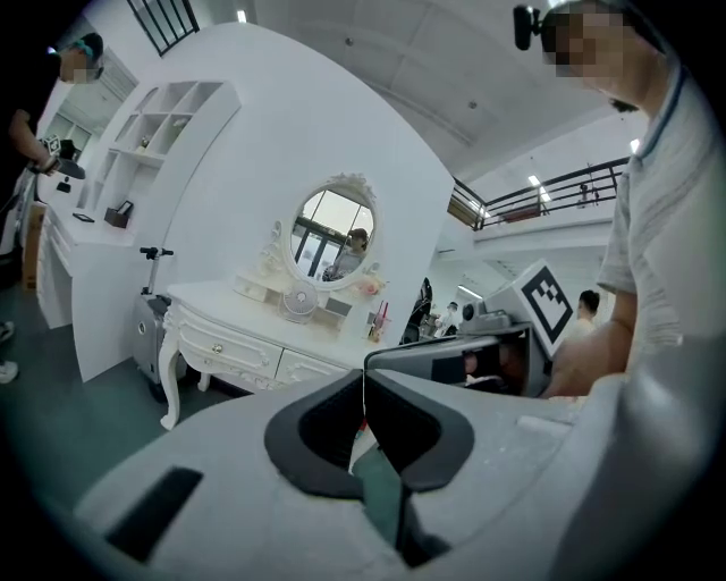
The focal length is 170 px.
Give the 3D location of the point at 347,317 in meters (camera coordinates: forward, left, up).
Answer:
(0.696, 0.065, -0.123)

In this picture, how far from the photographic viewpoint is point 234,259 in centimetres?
79.9

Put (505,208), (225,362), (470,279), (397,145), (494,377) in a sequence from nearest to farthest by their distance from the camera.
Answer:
(494,377), (225,362), (397,145), (505,208), (470,279)

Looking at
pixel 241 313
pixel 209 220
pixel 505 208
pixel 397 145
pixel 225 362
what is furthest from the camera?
pixel 505 208

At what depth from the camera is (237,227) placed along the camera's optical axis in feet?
2.601

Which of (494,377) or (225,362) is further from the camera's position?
(225,362)

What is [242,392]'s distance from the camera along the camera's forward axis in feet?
2.903

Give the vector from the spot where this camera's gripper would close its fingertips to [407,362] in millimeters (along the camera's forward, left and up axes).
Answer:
(4, -24, 0)

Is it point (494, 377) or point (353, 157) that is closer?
point (494, 377)

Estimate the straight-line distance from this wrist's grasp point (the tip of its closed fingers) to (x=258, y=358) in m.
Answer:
0.541

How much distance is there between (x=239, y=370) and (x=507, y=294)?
2.338 ft

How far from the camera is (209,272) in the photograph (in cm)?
77.2

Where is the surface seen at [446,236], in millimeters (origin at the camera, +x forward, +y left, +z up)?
(3080, -1619, 995)

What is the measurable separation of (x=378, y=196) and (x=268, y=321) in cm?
87.6

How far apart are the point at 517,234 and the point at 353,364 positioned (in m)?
3.001

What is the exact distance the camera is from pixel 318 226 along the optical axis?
0.929m

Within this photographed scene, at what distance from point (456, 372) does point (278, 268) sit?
3.034 feet

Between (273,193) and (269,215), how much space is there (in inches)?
5.04

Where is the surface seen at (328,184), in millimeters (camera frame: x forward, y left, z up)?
(862, 195, 576)

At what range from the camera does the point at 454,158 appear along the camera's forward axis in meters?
3.570

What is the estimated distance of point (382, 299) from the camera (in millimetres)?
1016

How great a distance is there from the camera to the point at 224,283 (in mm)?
753

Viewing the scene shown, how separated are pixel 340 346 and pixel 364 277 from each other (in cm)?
29.5

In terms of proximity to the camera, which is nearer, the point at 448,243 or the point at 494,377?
the point at 494,377

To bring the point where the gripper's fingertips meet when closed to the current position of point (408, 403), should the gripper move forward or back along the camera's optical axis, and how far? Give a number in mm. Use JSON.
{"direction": "back", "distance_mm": 44}

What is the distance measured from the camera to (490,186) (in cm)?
343.6

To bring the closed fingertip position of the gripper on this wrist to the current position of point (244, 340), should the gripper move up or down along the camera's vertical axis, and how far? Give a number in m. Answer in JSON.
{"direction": "down", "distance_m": 0.117}
